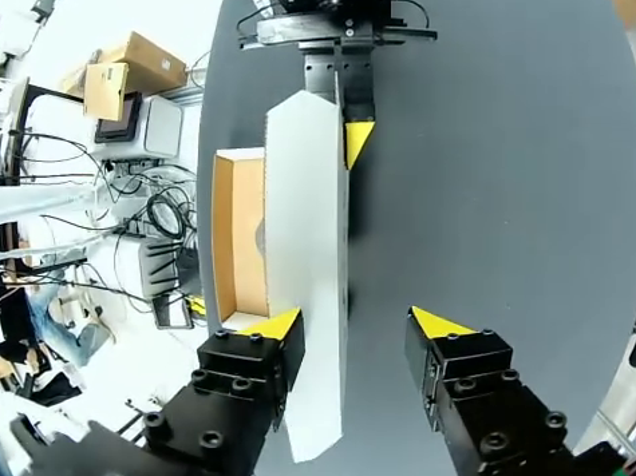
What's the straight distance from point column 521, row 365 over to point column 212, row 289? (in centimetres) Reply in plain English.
approx 42.9 centimetres
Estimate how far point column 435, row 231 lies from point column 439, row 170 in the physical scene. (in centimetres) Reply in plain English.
About 6.7 centimetres apart.
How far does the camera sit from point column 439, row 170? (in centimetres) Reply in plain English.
Approximately 27.4 centimetres.
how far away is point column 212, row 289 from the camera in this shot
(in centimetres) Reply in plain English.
Estimated at 34.8 centimetres.
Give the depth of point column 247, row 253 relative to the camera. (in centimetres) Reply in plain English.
Its depth is about 32.9 centimetres.
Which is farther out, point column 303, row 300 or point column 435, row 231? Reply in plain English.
Point column 435, row 231 is the farther one.
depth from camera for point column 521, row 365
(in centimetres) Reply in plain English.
Somewhere near 28.3 centimetres.
